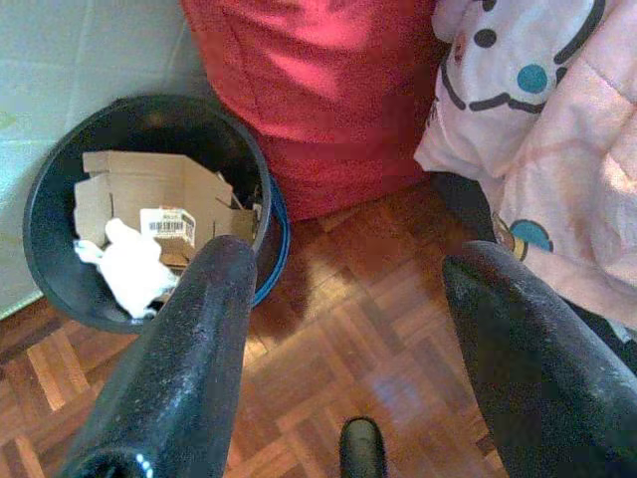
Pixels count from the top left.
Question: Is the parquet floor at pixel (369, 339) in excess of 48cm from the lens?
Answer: yes

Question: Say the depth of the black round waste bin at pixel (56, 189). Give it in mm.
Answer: 512mm

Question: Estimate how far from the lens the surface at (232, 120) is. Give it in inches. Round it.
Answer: 19in

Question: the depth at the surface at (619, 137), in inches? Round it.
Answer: 13in

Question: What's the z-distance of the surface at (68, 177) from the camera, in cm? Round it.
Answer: 52cm

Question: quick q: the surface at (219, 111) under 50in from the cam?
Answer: yes

